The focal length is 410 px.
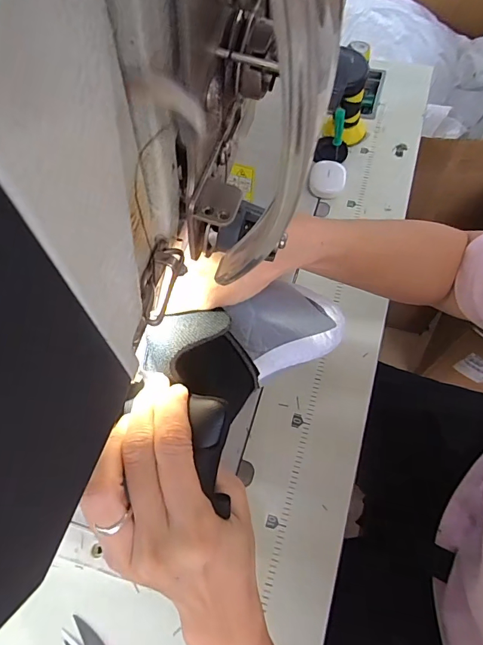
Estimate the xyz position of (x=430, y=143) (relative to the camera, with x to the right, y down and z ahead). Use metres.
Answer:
(0.303, -0.288, 0.664)

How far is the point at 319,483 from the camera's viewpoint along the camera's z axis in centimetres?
40.9

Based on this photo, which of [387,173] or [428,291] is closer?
[428,291]

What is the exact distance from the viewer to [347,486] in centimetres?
40.8

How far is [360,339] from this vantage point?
0.458m

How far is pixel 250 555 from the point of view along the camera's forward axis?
0.231m

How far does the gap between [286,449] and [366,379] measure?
0.114m

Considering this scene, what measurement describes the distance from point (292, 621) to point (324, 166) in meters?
0.507

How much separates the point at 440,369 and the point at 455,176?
0.475 metres

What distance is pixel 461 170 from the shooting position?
27.34 inches

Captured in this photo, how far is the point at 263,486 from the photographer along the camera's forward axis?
40.6 centimetres

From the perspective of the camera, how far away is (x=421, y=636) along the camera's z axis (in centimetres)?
46.5

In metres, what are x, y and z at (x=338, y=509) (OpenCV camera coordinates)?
(0.093, 0.179, 0.397)

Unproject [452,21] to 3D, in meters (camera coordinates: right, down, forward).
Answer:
(0.547, -0.781, 1.072)

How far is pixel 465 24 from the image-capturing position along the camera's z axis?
1067mm

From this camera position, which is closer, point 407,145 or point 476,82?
point 407,145

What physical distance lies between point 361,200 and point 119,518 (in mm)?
483

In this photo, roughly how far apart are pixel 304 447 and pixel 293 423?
0.026m

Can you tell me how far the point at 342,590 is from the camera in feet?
1.628

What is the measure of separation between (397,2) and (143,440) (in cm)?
114.6

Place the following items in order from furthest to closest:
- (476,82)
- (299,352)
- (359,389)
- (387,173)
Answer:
(476,82)
(387,173)
(359,389)
(299,352)

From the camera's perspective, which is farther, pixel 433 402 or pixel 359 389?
pixel 433 402

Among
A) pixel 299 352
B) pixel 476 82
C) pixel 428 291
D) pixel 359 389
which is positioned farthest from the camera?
pixel 476 82
